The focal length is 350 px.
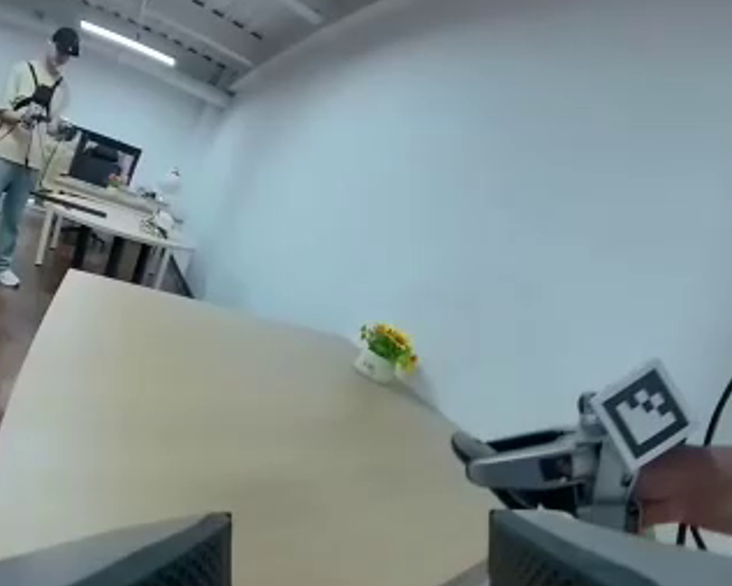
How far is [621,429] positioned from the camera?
0.224m

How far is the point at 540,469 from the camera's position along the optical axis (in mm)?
248

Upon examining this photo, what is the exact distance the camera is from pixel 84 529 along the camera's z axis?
0.218 meters

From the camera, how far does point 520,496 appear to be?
0.865 feet

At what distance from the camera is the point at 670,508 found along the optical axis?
20.1 centimetres

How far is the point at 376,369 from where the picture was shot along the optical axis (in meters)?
1.100

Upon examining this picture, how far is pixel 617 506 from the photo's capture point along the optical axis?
214 mm

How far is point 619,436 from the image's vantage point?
22.3 centimetres

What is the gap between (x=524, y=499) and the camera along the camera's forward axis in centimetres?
26.3
